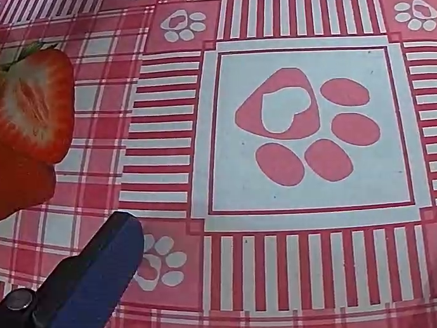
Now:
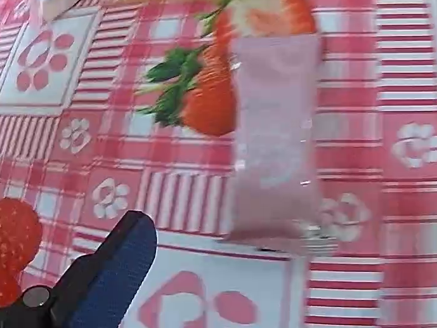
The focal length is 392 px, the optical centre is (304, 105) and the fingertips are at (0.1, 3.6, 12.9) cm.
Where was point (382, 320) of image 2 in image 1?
out of view
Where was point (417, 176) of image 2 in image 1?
[147, 301]
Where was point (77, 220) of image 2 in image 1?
out of view
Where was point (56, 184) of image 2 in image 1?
out of view
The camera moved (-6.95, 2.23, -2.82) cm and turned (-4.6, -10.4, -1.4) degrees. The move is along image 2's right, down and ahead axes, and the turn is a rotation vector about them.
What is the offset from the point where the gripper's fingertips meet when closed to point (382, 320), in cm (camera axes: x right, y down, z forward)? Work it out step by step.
Match in image 1: out of view, so can't triangulate
Depth ≈ 11.4 cm
Right of the camera ≈ 2.6 cm
Down from the camera ≈ 7.1 cm
Offset = (right, down, depth) - fingertips = (2.6, 7.1, 11.4) - (0.1, 3.6, 12.9) = (2.5, 3.5, -1.5) cm
Would closing now pinch that exact spot? no
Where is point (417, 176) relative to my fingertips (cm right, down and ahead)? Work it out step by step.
Match in image 1: (147, 301)
Lens distortion: too large to triangulate
Depth ≈ 13.7 cm
Right of the camera ≈ 4.1 cm
Down from the camera ≈ 2.6 cm
Offset = (right, down, depth) - fingertips = (4.1, 2.6, 13.7) - (0.1, 3.6, 12.9) = (4.0, -1.0, 0.8) cm
Would closing now pinch that exact spot? maybe
